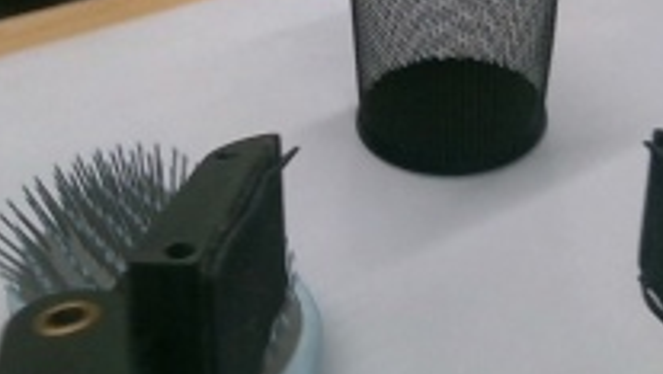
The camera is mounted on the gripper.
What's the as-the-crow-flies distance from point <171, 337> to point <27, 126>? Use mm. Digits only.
291
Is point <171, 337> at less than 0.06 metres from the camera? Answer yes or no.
No
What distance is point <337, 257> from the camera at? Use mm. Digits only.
248
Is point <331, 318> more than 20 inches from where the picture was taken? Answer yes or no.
No
